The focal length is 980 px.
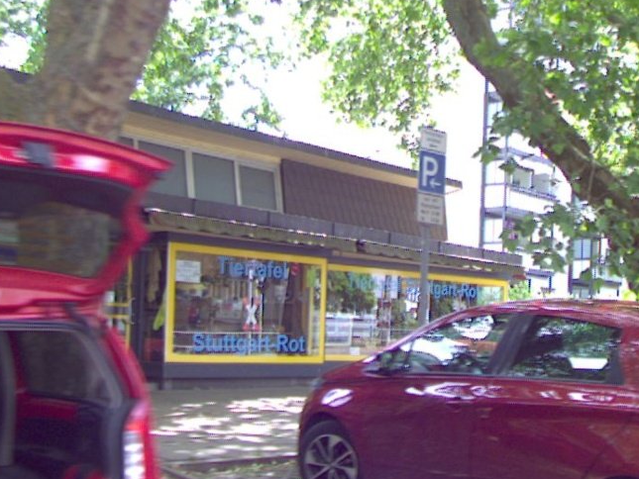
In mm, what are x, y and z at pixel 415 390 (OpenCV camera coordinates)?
(635, 952, 6381)

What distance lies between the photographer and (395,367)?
660 cm

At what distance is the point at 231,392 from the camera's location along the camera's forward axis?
45.8ft

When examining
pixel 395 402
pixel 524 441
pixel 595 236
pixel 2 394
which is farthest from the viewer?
pixel 595 236

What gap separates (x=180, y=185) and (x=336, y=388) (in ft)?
29.0

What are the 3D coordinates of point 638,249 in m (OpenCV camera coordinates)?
(2.67, 0.09, 8.21)

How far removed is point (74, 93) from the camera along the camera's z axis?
6202 mm

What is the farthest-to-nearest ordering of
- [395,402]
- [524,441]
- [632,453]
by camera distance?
[395,402]
[524,441]
[632,453]

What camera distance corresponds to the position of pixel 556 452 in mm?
5455

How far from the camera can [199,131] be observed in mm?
15491

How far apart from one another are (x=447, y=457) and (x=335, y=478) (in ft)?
3.85

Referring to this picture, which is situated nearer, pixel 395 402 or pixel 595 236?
pixel 395 402

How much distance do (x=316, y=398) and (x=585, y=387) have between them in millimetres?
2370

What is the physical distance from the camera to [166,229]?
1424 centimetres

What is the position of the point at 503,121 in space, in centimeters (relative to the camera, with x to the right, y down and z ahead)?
(160, -97, 864)

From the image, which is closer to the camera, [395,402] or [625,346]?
[625,346]

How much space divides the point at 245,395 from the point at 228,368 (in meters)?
1.18

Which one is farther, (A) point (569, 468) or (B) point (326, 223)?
(B) point (326, 223)

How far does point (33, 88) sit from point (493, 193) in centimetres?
4293

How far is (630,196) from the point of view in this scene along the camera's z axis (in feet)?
30.2

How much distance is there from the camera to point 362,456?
680 cm

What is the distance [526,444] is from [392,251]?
11313 mm

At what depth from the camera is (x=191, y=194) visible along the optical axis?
51.0 ft
